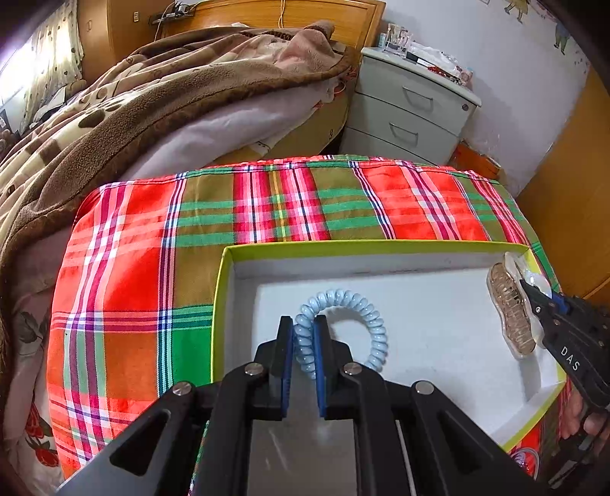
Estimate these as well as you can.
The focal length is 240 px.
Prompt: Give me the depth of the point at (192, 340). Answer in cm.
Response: about 11.8 centimeters

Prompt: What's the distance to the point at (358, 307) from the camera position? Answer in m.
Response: about 0.133 meters

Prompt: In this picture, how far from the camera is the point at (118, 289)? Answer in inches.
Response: about 4.7 inches

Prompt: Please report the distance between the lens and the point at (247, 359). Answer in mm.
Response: about 116 millimeters

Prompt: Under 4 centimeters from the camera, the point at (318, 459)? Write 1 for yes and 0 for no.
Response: 0

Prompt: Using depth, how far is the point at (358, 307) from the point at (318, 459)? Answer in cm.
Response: about 9.1 centimeters

